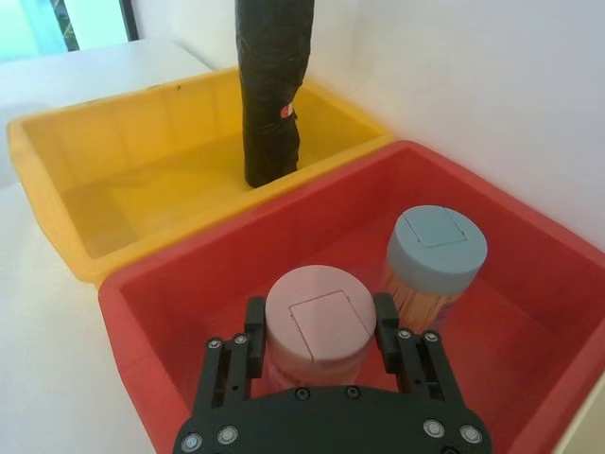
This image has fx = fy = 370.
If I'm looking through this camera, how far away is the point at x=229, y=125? 39.6 centimeters.
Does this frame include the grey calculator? no
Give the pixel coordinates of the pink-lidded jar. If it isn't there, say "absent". x=316, y=298
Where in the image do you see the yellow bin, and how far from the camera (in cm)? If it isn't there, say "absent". x=113, y=113, 32.8 centimeters
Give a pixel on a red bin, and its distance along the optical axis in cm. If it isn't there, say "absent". x=169, y=284, 21.2 centimeters
